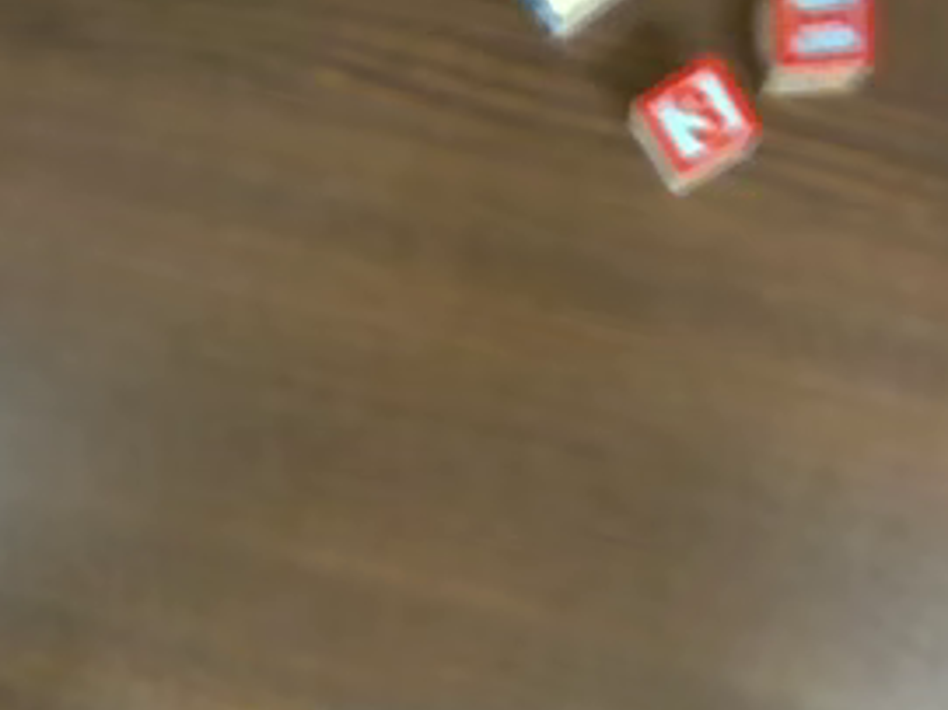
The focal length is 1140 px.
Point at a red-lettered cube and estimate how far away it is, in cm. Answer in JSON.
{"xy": [694, 124], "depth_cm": 37.5}
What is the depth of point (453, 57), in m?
0.412
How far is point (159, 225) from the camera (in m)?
0.430
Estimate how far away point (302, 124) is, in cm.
42.0
